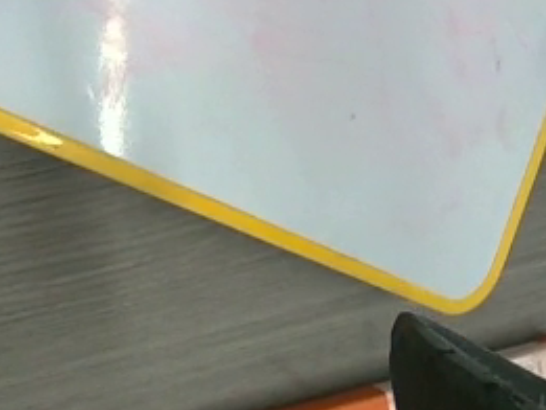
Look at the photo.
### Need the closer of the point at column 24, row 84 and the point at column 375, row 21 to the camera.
the point at column 24, row 84

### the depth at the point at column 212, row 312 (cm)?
35.0 centimetres

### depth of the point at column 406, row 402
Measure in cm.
14.4 centimetres

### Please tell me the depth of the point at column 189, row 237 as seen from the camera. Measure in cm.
34.8 centimetres

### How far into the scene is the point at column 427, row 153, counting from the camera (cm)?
31.3 centimetres

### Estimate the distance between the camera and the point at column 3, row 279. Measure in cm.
32.7 centimetres

